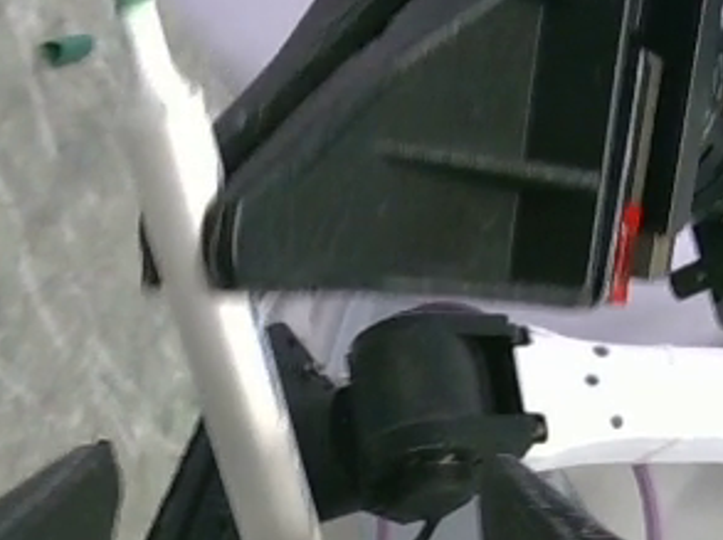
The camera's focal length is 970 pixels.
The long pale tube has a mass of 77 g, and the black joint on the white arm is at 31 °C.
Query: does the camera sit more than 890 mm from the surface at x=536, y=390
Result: No.
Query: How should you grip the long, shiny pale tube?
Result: Gently, around its sides
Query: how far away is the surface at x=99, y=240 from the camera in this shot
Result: The photo places the surface at x=99, y=240 at a depth of 472 mm.
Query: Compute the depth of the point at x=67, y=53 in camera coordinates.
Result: From where the picture was taken, the point at x=67, y=53 is about 503 mm away.
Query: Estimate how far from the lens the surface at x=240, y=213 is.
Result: The photo places the surface at x=240, y=213 at a depth of 134 mm.
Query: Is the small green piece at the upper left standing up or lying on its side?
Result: Lying on its side
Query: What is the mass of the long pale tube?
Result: 77 g
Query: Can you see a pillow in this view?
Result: No, there isn't one
